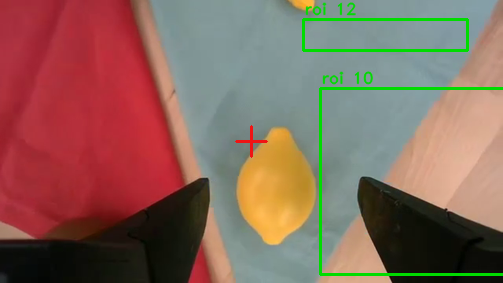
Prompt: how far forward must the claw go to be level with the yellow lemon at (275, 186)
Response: 1.7 centimeters more.

